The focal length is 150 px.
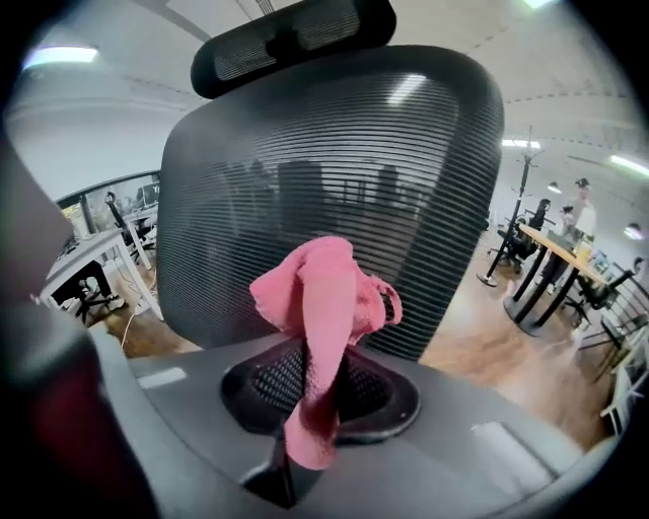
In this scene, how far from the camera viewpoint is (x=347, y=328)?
0.075 m

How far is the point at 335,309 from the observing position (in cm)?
7.6

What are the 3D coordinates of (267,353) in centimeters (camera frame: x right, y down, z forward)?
(-2.5, 4.1, 5.6)

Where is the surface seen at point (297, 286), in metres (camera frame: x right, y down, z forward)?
(-0.019, 0.020, 0.097)

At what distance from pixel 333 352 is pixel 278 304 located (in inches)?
1.85

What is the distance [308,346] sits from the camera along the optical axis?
0.075 metres

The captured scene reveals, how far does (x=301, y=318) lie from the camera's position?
0.325ft

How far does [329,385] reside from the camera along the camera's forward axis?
0.252ft

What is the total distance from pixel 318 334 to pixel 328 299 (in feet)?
0.063

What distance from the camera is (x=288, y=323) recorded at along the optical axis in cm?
9.9

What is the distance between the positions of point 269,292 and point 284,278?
0.048 feet

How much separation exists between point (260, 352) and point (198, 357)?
25 millimetres

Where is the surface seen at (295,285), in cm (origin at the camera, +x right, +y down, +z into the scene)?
(-2.0, 1.9, 9.7)

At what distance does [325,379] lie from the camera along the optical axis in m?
0.076

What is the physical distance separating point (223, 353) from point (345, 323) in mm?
58

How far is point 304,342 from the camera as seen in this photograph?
0.078 meters

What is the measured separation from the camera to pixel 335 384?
0.078 meters
